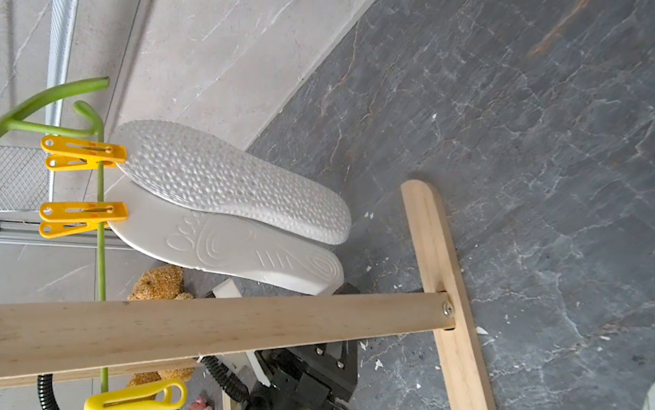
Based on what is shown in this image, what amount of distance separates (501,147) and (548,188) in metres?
0.046

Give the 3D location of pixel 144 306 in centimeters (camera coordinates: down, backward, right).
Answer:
(4.4, -16.1, -8.6)

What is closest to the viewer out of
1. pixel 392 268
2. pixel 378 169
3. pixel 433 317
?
pixel 433 317

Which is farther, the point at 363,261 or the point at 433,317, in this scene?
the point at 363,261

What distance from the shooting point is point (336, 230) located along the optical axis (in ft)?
1.232

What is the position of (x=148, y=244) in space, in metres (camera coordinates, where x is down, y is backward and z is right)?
(0.027, -0.249, -0.130)

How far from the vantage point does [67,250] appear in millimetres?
789

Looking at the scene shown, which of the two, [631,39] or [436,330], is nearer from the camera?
[631,39]

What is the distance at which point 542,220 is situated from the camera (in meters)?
0.286

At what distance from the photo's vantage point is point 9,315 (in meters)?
0.127

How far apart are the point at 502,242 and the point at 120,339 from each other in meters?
0.272

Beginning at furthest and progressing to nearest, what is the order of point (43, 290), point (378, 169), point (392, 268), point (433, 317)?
1. point (43, 290)
2. point (378, 169)
3. point (392, 268)
4. point (433, 317)

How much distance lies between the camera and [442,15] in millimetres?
369

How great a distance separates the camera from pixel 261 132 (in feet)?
2.014

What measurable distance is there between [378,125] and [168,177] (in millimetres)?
228

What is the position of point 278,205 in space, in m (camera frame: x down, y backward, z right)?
(0.001, -0.338, -0.048)

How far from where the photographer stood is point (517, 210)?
0.299m

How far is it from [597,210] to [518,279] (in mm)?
63

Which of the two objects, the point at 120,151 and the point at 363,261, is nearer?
the point at 120,151

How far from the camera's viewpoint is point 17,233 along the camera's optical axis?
72.1cm

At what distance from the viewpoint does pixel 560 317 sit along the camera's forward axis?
10.66 inches

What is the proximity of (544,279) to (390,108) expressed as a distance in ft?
0.675

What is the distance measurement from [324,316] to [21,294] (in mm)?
817
